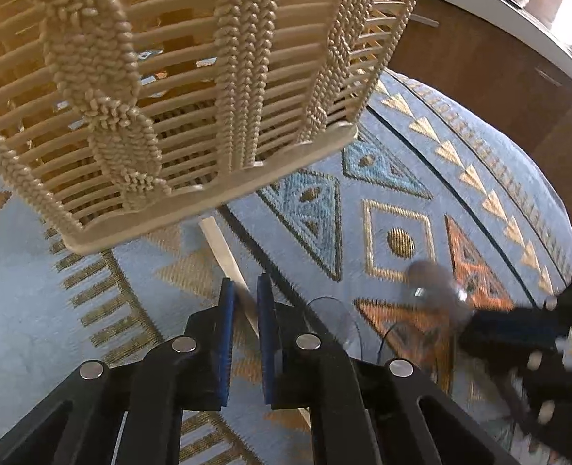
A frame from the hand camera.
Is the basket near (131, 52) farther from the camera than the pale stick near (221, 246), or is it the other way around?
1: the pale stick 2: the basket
1
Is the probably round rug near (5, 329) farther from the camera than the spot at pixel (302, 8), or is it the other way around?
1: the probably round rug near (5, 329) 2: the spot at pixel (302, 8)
1
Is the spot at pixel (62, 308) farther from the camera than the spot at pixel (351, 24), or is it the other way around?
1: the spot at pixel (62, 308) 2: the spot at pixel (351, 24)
1
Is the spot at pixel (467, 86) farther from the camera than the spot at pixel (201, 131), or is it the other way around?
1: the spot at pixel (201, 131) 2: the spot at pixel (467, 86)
2
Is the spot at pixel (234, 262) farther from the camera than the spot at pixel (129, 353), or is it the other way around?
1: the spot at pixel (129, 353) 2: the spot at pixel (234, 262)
2
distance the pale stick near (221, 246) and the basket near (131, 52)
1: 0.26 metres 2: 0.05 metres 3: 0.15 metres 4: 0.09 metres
4
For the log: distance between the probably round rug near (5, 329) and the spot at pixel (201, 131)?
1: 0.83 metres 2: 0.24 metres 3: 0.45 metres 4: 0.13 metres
4
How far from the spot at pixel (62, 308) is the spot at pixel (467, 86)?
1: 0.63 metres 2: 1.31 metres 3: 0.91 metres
1
